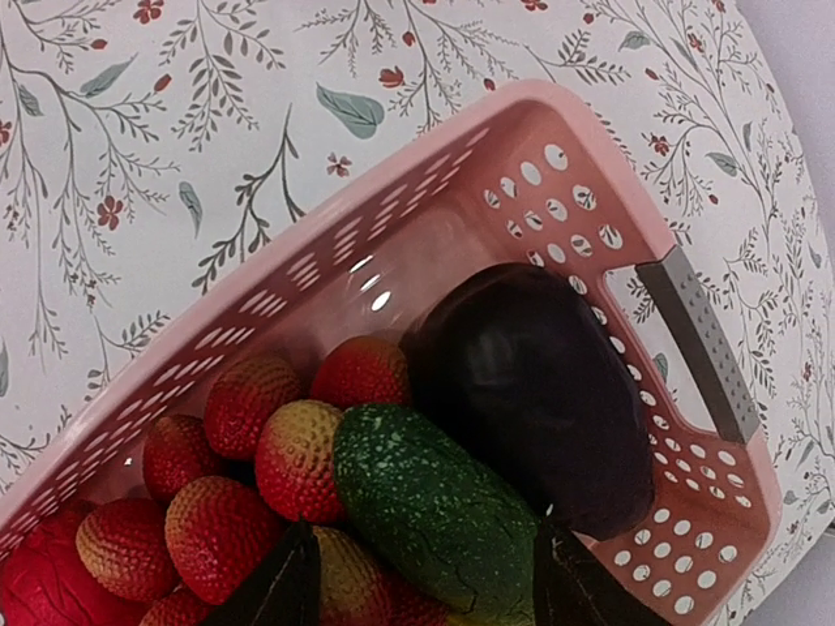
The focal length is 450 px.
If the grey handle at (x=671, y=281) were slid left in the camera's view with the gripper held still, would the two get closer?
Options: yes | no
yes

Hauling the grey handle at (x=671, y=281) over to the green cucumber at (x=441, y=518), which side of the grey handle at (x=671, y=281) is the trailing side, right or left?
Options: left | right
right

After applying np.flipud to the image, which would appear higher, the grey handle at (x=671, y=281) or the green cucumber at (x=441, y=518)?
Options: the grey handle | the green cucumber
the green cucumber

